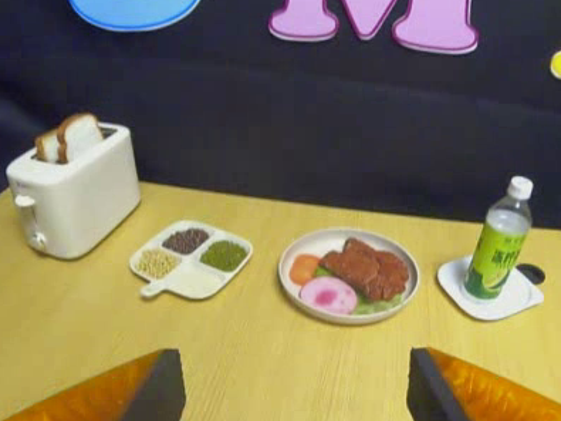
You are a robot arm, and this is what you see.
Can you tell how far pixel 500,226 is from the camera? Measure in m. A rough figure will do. Roughly 0.54 meters
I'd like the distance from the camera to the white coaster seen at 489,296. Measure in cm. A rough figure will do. Roughly 60 centimeters
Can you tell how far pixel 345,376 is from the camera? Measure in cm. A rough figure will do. Roughly 52 centimeters
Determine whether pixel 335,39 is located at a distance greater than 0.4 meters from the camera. Yes
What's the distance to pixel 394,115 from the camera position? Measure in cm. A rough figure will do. Roughly 81 centimeters
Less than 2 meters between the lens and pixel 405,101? Yes
